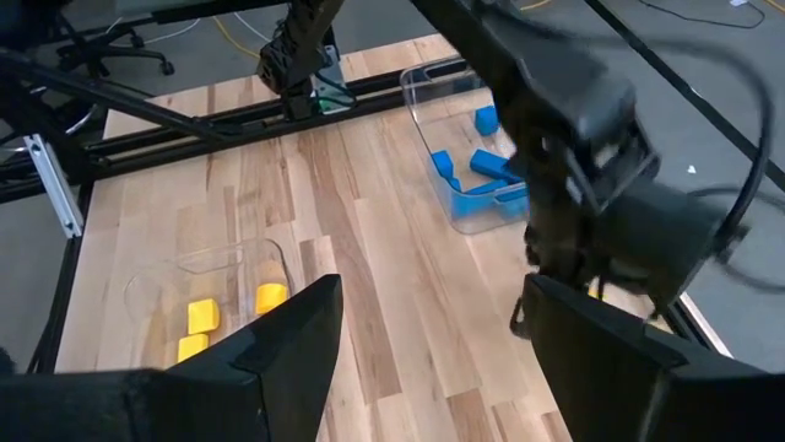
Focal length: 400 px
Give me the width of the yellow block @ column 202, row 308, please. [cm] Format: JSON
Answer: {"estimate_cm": 3.7}
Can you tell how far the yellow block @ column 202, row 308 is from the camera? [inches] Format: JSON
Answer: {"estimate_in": 19.1}
